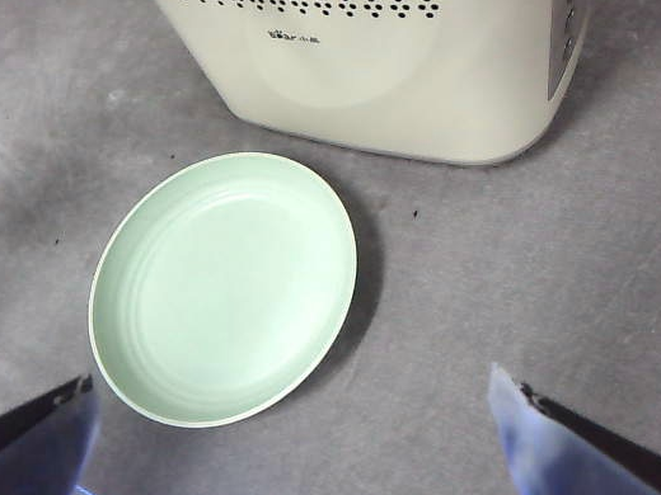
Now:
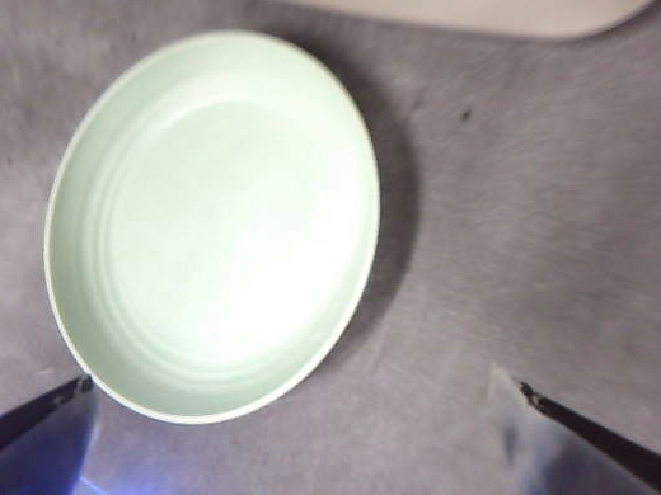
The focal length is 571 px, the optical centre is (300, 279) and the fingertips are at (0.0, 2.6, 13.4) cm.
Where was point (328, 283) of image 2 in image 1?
[315, 324]
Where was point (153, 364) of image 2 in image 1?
[170, 392]
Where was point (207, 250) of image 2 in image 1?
[221, 304]
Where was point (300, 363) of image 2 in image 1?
[294, 378]
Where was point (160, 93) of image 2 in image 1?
[194, 191]
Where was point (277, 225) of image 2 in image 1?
[278, 285]
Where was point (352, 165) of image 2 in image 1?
[337, 242]
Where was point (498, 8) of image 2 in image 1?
[436, 143]
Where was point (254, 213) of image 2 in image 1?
[260, 277]
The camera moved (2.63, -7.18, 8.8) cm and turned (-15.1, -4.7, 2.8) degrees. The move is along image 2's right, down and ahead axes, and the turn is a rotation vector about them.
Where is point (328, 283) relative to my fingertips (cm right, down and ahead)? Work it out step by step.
Same point in image 1: (315, 324)
Lens distortion: small
With the camera's turn undone = (315, 324) rotated by (15.1, 4.7, -2.8) degrees = (361, 170)
Parallax in y = 170 - 283 = -113 px
Pixels from centre = 170 - 279 = -109 px
Depth = (focal length · move down - pixels from centre · move ahead) / parallax = (571 · (-7.18) - (-109) · 8.8) / (-113) = (-4099.78 - (-959.2)) / (-113) = -3140.58 / (-113) = 27.8 cm
Right of the camera = (x - centre x) · depth / focal length = (328 - 300) · 27.8 / 571 = 1.4 cm
Down from the camera = (y - centre y) · depth / focal length = (283 - 279) · 27.8 / 571 = 0.2 cm
From the fingertips = (right, down, depth) - fingertips = (1.4, 0.2, 27.8) - (0.0, 2.6, 13.4) = (1.4, -2.4, 14.4) cm
Is that point where the fingertips would close? no
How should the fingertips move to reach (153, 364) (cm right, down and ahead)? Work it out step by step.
Same point in image 1: (170, 392)
Lens distortion: small
With the camera's turn undone = (170, 392) rotated by (15.1, 4.7, -2.8) degrees = (222, 244)
Parallax in y = 244 - 364 = -120 px
Pixels from centre = 244 - 279 = -35 px
Depth = (focal length · move down - pixels from centre · move ahead) / parallax = (571 · (-7.18) - (-35) · 8.8) / (-120) = (-4099.78 - (-308)) / (-120) = -3791.78 / (-120) = 31.6 cm
Right of the camera = (x - centre x) · depth / focal length = (153 - 300) · 31.6 / 571 = -8.1 cm
Down from the camera = (y - centre y) · depth / focal length = (364 - 279) · 31.6 / 571 = 4.7 cm
From the fingertips = (right, down, depth) - fingertips = (-8.1, 4.7, 31.6) - (0.0, 2.6, 13.4) = (-8.1, 2.1, 18.2) cm
Is that point where the fingertips would close? no
